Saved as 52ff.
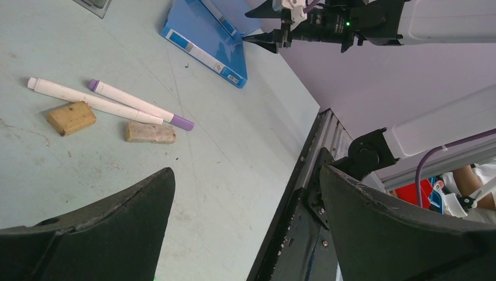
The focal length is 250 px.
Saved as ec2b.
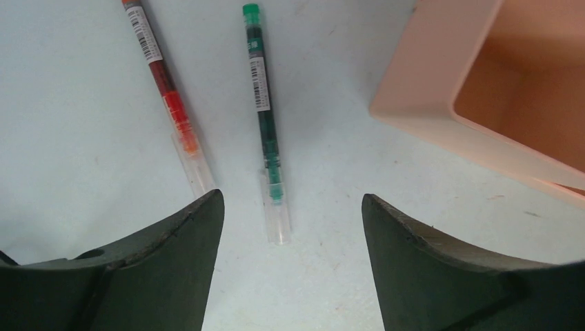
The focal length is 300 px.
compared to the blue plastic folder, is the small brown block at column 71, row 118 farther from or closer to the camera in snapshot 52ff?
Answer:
Closer.
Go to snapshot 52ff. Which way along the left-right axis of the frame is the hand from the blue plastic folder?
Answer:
Right.
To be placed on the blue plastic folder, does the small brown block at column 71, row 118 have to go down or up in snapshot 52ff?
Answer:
Up.
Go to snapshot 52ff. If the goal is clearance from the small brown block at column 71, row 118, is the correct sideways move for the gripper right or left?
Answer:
Right.
